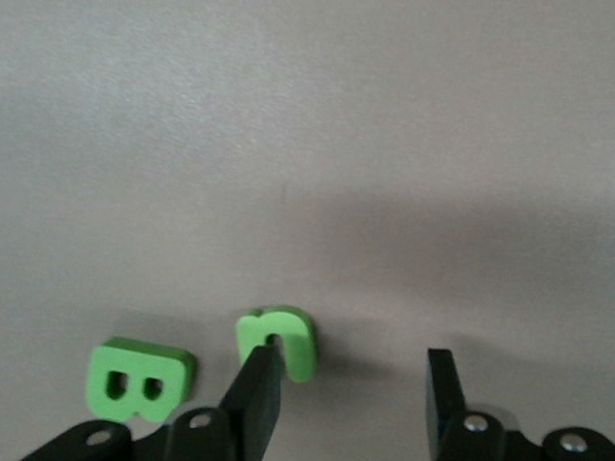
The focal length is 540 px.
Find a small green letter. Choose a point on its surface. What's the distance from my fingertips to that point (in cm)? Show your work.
Where the fingertips would meet: pixel (351, 392), depth: about 16.4 cm
Small green letter: pixel (140, 378), depth: about 17.4 cm
Ahead = object depth - fingertip depth = 17.4 - 16.4 = 1.0 cm
Right of the fingertips: about -6.9 cm
Down from the fingertips: about -0.1 cm
Straight-line distance = sqrt(ahead^2 + right^2 + down^2) = sqrt(1.0^2 + (-6.9)^2 + (-0.1)^2) = 7.0 cm
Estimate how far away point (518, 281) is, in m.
0.182
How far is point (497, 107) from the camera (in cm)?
17.9
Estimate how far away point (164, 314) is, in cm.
18.0
